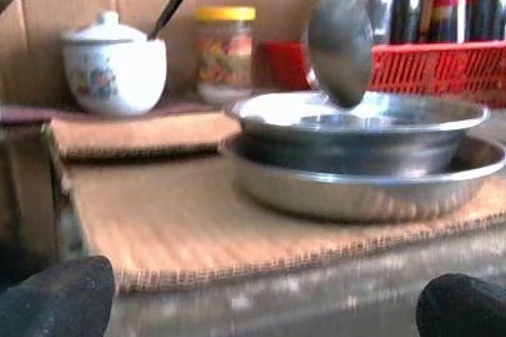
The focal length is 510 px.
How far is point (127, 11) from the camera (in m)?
0.666
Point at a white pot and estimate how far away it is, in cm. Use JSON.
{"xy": [115, 67], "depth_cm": 56.6}
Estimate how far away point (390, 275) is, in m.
0.233
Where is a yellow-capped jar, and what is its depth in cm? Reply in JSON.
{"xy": [223, 26], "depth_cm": 62.7}
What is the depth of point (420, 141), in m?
0.253
